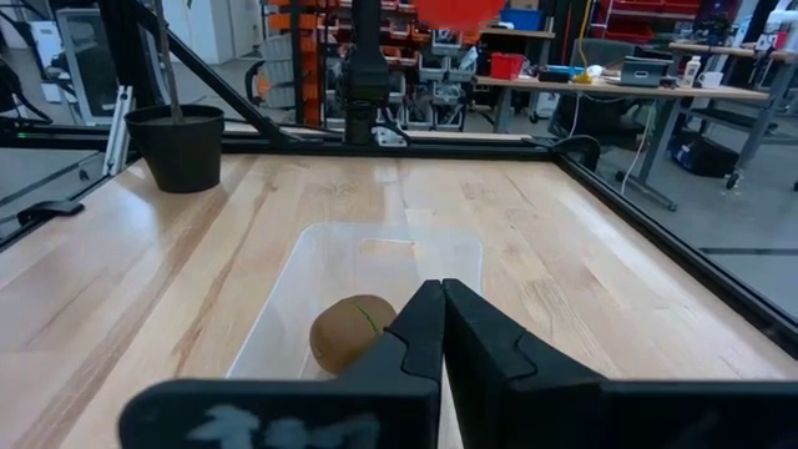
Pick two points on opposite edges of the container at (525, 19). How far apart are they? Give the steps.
Actual size ≈ 34.8 cm
Edge pixels: (501, 19), (541, 19)
Size in pixels = 541 - 501 = 40 px
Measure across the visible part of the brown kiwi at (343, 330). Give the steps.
Actual size ≈ 6.2 cm
Edge pixels: (316, 359), (377, 297)
Size in pixels = sqrt((377 - 316)^2 + (359 - 297)^2) = 87 px
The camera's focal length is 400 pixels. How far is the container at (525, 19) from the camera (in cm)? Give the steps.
Depth = focal length * actual size / size in pixels = 400 * 34.8 / 40 = 348.0 cm
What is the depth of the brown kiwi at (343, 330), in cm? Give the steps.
Depth = focal length * actual size / size in pixels = 400 * 6.2 / 87 = 28.5 cm
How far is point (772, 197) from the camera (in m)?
2.952
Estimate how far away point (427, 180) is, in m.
0.642
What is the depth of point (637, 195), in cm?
285.5
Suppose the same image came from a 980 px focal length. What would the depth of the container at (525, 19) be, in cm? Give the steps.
Depth = focal length * actual size / size in pixels = 980 * 34.8 / 40 = 852.6 cm
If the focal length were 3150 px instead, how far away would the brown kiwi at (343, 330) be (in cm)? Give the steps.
Depth = focal length * actual size / size in pixels = 3150 * 6.2 / 87 = 224.5 cm
